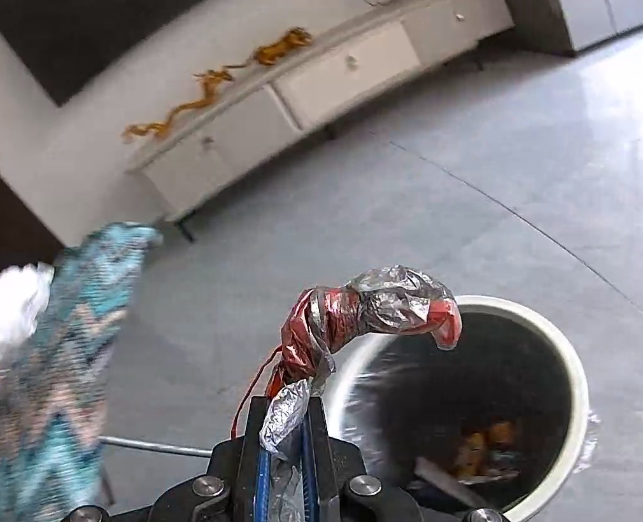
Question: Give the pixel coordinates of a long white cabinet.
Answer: (342, 67)

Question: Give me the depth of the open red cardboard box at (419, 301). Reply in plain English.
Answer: The camera can't see the open red cardboard box from here.

